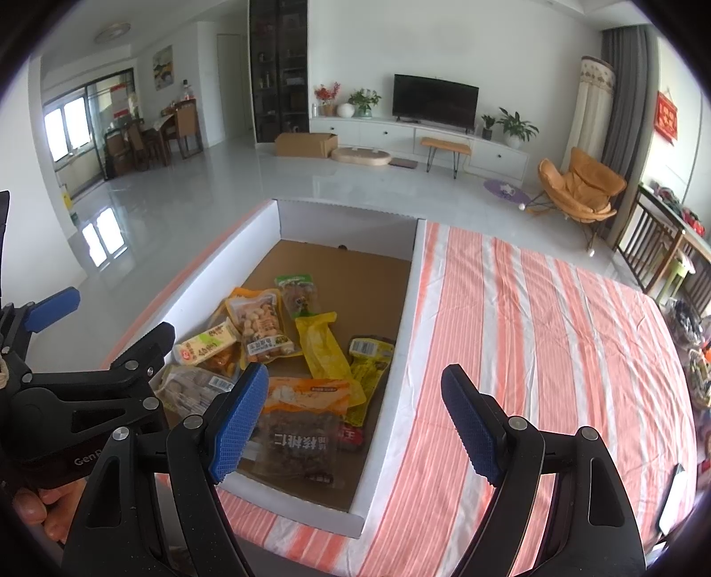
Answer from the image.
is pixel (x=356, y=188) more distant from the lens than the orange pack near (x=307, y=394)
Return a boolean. true
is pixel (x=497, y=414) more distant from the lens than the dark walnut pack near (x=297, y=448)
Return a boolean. false
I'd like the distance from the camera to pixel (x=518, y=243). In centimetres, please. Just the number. 153.9
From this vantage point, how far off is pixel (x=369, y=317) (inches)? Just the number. 16.1
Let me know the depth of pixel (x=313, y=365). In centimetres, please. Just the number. 33.7
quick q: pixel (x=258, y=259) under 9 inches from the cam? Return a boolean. false
